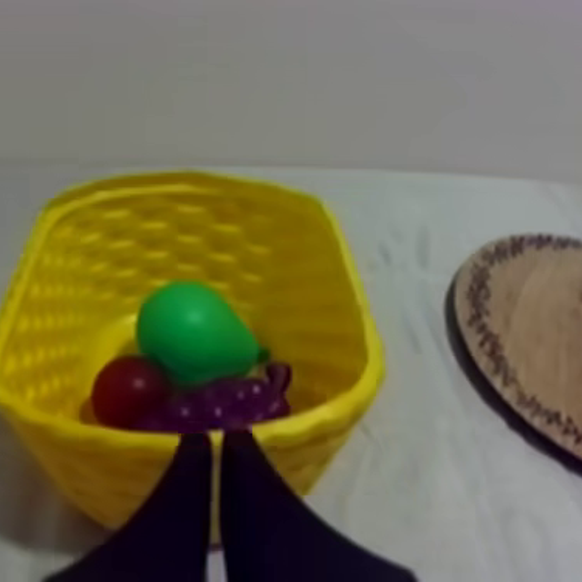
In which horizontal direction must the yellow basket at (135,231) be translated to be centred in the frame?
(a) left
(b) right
b
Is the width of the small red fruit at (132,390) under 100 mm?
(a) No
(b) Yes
b
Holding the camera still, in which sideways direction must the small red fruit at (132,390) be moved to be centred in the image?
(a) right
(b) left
a
